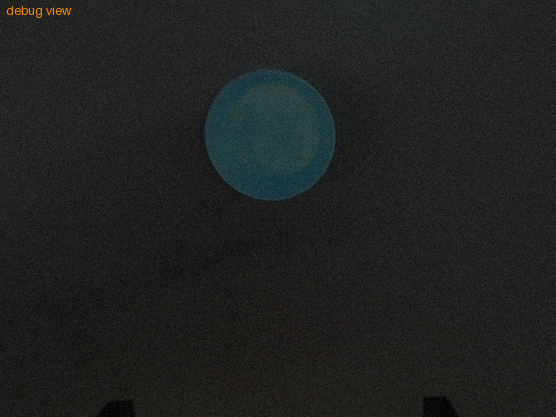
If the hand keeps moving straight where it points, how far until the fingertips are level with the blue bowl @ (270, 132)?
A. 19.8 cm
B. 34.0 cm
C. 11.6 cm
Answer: B
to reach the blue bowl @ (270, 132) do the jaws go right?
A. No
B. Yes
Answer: A
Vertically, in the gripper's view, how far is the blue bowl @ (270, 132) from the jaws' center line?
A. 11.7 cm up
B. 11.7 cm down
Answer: A
